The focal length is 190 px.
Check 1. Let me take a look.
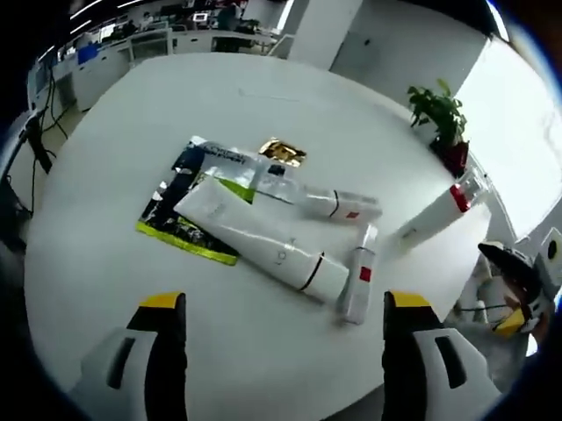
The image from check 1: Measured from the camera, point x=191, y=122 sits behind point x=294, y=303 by 10.3 cm.
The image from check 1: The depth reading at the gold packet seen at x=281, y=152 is 27.7 cm.
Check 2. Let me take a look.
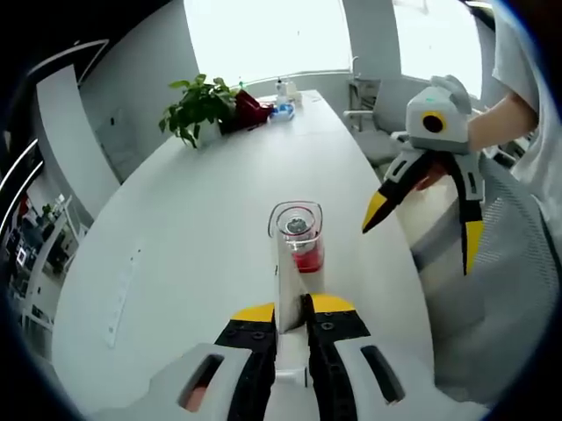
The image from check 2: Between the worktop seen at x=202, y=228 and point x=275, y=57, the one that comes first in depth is the worktop seen at x=202, y=228.
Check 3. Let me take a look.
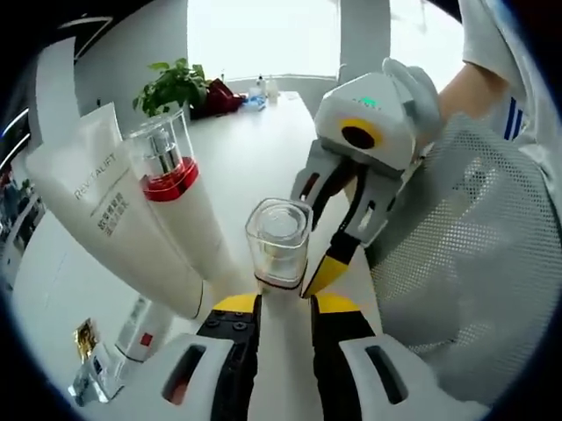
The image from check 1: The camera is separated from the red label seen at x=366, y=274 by 17.3 cm.
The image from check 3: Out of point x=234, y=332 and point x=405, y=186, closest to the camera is point x=234, y=332.
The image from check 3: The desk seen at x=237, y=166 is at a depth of 36.6 cm.
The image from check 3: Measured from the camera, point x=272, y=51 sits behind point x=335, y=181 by 136.2 cm.
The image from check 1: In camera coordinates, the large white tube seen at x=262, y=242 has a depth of 16.9 cm.
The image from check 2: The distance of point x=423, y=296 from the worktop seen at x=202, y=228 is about 44.0 cm.
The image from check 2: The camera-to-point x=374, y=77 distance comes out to 158.7 cm.
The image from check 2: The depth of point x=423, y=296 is 19.8 cm.
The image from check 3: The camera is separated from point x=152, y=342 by 11.6 cm.
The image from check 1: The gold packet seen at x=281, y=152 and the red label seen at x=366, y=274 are 20.7 cm apart.
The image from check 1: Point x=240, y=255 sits 18.0 cm from the camera.
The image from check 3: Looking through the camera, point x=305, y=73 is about 173.0 cm away.
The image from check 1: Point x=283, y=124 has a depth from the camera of 33.4 cm.
